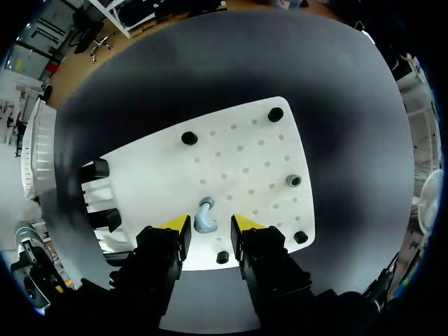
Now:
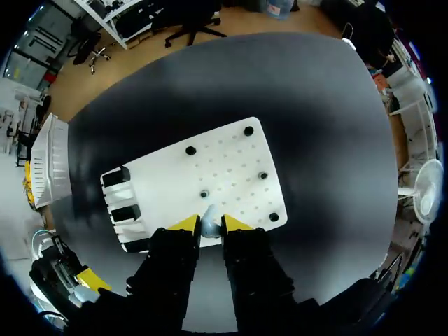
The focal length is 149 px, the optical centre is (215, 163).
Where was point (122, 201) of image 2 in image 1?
[101, 203]
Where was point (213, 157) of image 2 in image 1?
[221, 149]
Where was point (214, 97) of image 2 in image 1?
[226, 69]
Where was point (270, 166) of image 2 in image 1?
[303, 166]
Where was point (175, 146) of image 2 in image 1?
[167, 131]
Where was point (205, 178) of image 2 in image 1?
[209, 179]
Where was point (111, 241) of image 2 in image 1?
[94, 245]
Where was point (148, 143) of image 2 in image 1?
[134, 127]
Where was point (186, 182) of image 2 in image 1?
[181, 184]
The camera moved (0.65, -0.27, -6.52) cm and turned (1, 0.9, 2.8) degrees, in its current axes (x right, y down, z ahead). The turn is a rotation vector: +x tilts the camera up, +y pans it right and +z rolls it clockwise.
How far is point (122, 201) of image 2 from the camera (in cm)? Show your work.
Match in image 1: (101, 203)
Lens distortion: too large to triangulate
Depth by eye ≈ 21.5 cm
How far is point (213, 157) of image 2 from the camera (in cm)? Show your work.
Match in image 1: (221, 149)
Lens distortion: small
Without the rotation = (221, 149) rotated by (-1, -0.9, -2.8) degrees = (218, 151)
Shift in y = 151 - 157 = -6 px, too small to triangulate
Depth by eye ≈ 19.9 cm
